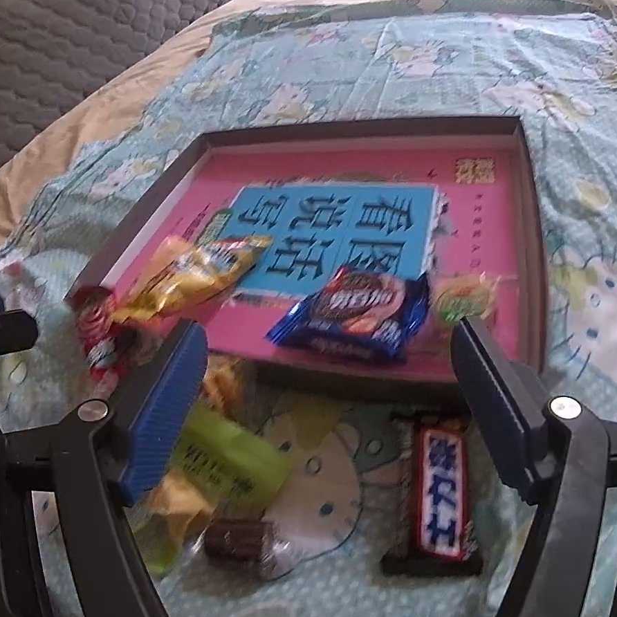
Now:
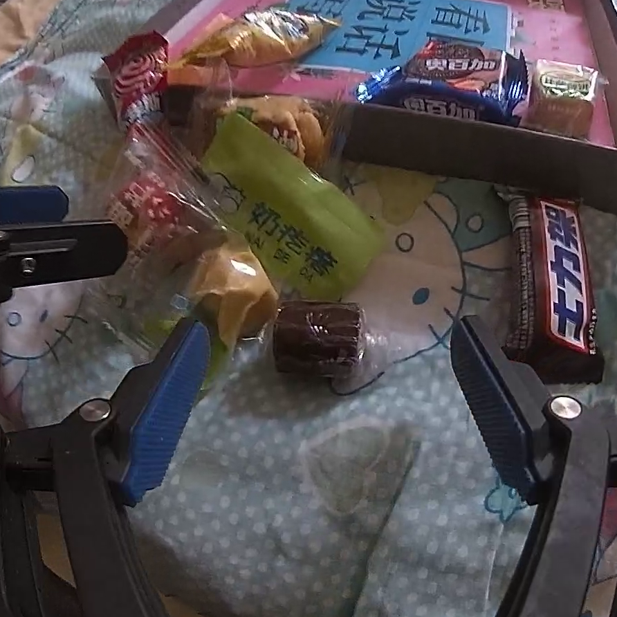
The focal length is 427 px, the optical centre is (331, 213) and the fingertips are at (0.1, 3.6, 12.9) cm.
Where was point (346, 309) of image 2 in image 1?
[253, 529]
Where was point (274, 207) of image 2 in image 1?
[202, 447]
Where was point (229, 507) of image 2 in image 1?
out of view
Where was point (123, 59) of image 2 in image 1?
[81, 303]
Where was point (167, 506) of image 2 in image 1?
out of view
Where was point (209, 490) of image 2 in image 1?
out of view
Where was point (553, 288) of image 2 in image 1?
[426, 511]
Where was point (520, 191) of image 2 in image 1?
[415, 416]
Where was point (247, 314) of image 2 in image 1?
[188, 525]
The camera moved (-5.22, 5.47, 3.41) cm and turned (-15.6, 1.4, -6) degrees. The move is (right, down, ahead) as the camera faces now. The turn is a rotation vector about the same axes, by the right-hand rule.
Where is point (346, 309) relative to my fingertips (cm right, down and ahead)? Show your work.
Match in image 1: (253, 529)
Lens distortion: too large to triangulate
Depth ~ 13.5 cm
Right of the camera = (x - centre x) * depth / focal length = (346 - 331) * 13.5 / 427 = 0.5 cm
Down from the camera = (y - centre y) * depth / focal length = (309 - 213) * 13.5 / 427 = 3.0 cm
Offset = (right, down, depth) - fingertips = (0.5, 3.0, 13.5) - (0.1, 3.6, 12.9) = (0.4, -0.6, 0.6) cm
Between the fingers? maybe
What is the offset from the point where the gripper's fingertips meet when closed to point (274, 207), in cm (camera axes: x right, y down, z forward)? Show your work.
Match in image 1: (202, 447)
Lens distortion: too large to triangulate
Depth ~ 15.5 cm
Right of the camera = (x - centre x) * depth / focal length = (274 - 331) * 15.5 / 427 = -2.1 cm
Down from the camera = (y - centre y) * depth / focal length = (207 - 213) * 15.5 / 427 = -0.2 cm
Offset = (right, down, depth) - fingertips = (-2.1, -0.2, 15.5) - (0.1, 3.6, 12.9) = (-2.2, -3.8, 2.6) cm
Between the fingers? no
